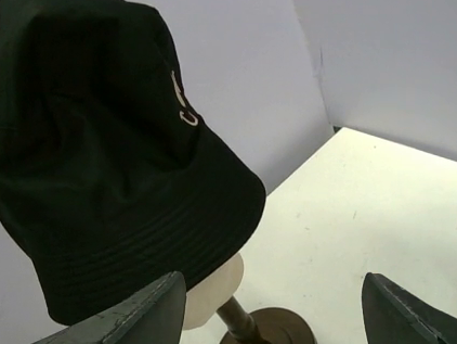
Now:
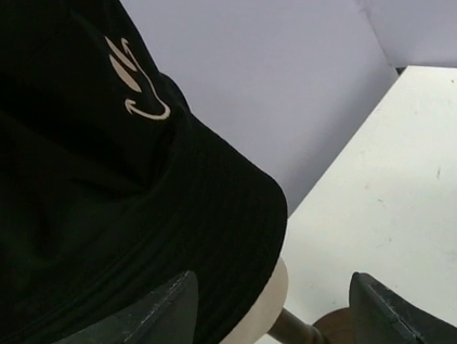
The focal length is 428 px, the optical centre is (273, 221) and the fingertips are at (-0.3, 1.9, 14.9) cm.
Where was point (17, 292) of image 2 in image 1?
[109, 216]
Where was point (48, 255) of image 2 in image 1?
[129, 197]
